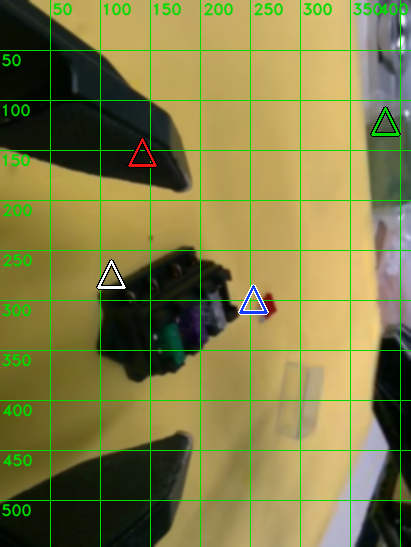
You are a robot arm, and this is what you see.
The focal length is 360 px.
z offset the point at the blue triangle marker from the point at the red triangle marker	0.198 meters
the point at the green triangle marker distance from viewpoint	0.427 meters
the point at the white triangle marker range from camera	0.175 meters
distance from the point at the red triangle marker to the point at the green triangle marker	0.451 meters
